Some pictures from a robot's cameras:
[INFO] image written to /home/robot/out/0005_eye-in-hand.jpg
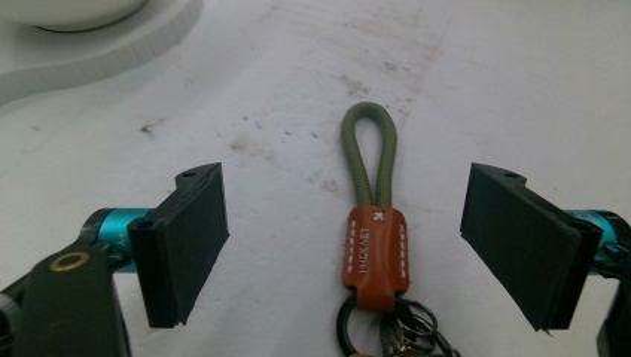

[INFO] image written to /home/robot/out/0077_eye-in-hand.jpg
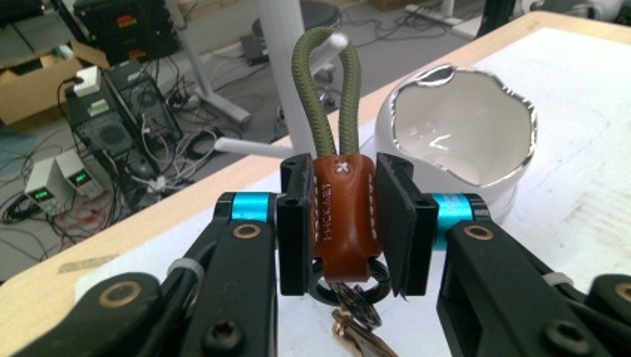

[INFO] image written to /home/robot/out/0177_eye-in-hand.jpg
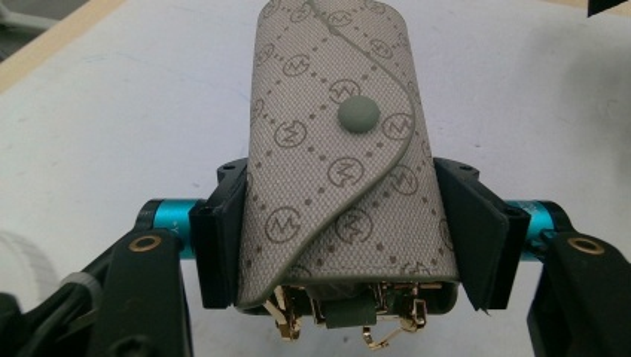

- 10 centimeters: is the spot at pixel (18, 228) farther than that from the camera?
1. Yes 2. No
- 1
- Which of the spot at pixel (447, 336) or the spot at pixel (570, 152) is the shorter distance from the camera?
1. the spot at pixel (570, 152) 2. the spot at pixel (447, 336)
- 2
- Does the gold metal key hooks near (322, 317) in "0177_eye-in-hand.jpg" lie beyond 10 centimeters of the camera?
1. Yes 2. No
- 2
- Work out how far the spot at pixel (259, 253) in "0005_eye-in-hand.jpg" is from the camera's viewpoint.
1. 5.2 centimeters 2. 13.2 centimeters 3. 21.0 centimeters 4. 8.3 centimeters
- 2
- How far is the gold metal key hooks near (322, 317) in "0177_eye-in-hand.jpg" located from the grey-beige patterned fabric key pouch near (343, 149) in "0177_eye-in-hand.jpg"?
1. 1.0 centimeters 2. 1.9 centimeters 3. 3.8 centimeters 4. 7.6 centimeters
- 3
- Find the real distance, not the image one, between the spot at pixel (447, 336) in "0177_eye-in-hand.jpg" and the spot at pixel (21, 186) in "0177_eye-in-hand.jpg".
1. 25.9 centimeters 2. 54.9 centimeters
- 1
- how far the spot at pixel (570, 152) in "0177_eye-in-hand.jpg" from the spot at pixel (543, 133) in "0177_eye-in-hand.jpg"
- 1.8 centimeters
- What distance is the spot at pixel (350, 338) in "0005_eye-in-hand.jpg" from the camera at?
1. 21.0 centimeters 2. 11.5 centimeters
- 2
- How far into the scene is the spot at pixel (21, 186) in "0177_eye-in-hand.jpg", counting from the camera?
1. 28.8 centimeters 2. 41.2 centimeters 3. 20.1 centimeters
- 3
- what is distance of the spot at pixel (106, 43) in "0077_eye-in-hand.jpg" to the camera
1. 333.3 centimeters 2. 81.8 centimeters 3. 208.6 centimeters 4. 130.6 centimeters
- 3
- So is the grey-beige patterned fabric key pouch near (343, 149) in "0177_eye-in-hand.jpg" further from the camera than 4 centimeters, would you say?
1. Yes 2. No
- 1
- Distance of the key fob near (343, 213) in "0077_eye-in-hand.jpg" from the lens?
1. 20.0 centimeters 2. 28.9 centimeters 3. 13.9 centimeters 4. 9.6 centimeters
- 4
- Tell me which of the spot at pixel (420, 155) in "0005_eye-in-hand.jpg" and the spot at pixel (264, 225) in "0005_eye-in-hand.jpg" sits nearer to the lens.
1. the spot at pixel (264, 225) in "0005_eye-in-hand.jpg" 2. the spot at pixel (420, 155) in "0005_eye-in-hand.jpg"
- 1
